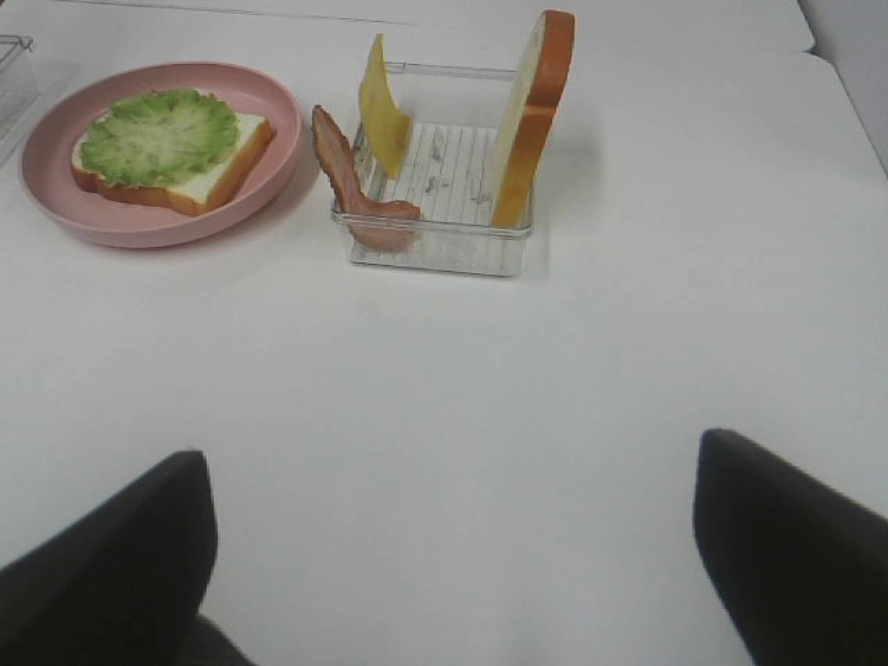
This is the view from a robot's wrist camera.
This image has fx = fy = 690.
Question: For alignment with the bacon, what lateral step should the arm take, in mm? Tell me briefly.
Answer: 63 mm left to line up with the bacon.

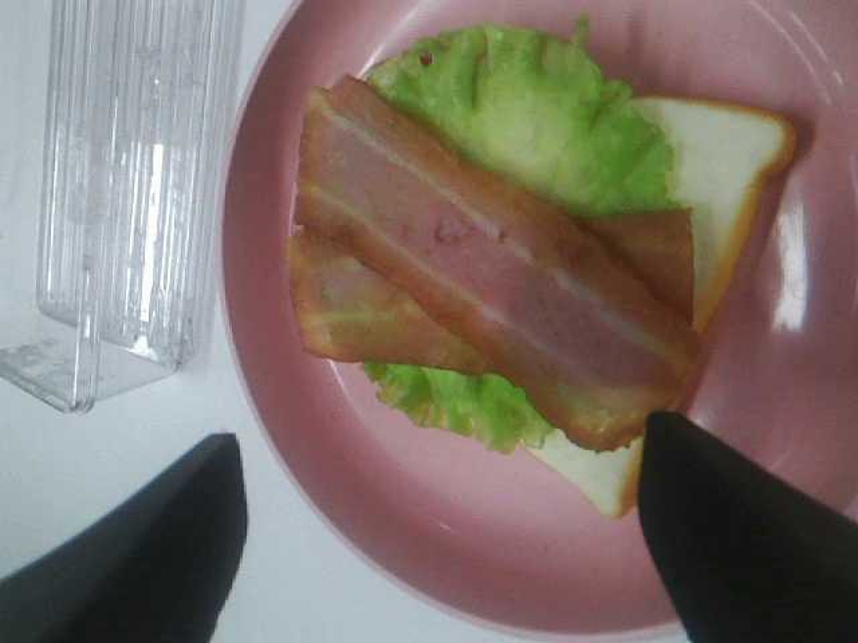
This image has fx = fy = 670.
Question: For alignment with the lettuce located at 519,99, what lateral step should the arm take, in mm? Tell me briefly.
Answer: 25 mm right to line up with the lettuce located at 519,99.

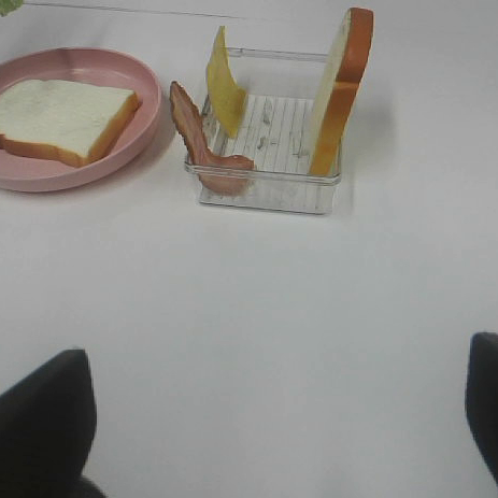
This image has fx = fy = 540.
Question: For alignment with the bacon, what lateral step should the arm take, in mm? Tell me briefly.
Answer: 63 mm left to line up with the bacon.

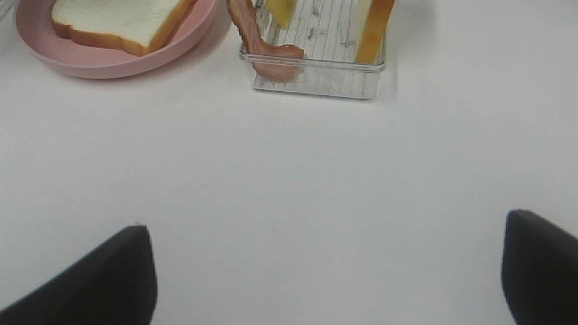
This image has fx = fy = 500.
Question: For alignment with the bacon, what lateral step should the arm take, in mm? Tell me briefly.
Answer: 63 mm left to line up with the bacon.

